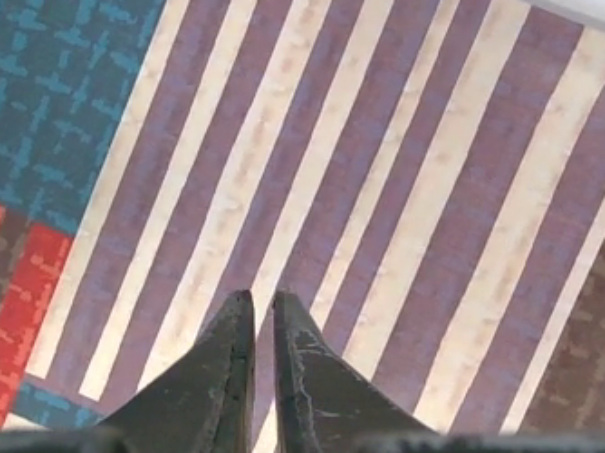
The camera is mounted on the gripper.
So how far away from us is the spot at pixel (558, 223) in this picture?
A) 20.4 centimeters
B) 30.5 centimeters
A

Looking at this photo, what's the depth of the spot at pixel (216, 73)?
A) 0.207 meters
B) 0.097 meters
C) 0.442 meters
A

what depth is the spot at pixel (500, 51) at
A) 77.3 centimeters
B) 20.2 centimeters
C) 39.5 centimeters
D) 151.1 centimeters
B

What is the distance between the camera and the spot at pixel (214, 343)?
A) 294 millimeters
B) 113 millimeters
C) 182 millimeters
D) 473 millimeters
B

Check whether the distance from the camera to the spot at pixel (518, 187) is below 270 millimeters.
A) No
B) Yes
B

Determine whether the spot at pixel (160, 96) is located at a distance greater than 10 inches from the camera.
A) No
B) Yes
A

